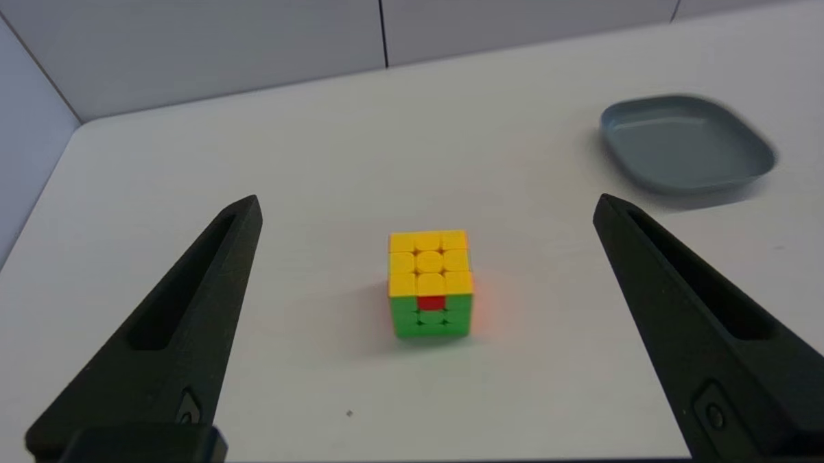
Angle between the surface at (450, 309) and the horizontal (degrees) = 90°
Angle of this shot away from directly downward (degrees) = 41°
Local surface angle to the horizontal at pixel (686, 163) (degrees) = 2°
